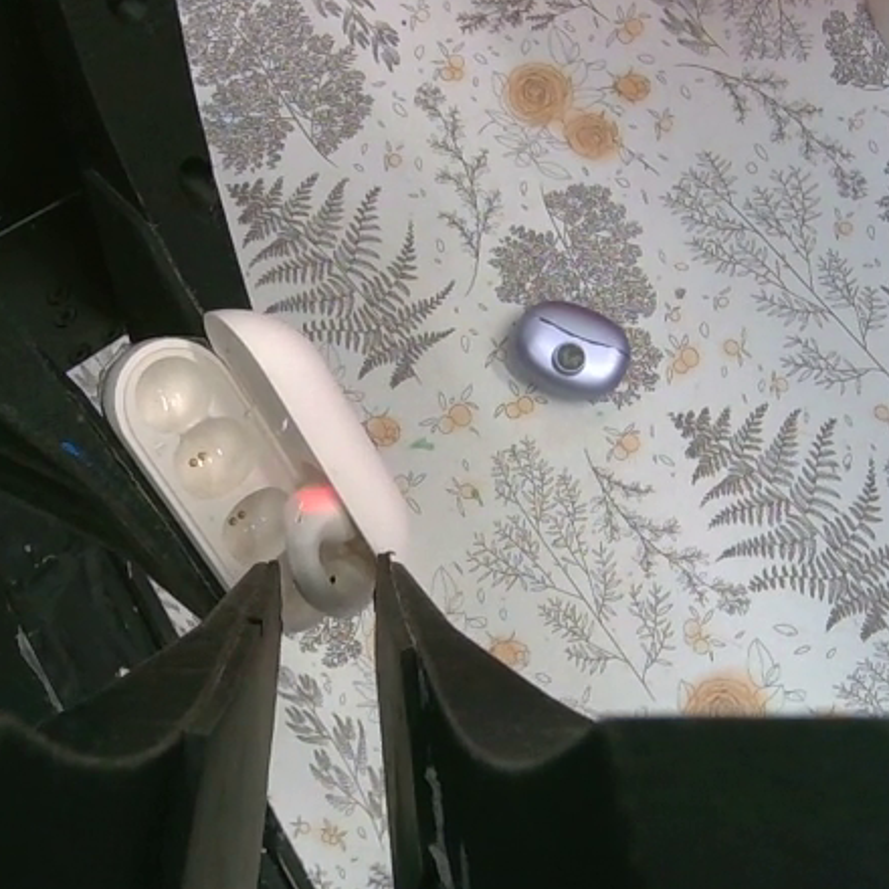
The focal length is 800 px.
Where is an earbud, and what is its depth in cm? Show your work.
Pixel: (330, 558)
Opposite edges: (291, 499), (359, 611)
Size in the image = √((359 − 291)² + (611 − 499)²) = 131 px
True size ≈ 2.6 cm
Depth = focal length × true size ÷ size in the image = 800 × 2.6 ÷ 131 = 15.9 cm
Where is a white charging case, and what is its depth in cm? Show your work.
Pixel: (233, 425)
Opposite edges: (177, 517), (344, 399)
Size in the image = √((344 − 177)² + (517 − 399)²) = 204 px
True size ≈ 3.9 cm
Depth = focal length × true size ÷ size in the image = 800 × 3.9 ÷ 204 = 15.3 cm
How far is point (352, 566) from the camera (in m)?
0.154
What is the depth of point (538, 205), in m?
0.457
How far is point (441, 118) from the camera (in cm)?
46.6
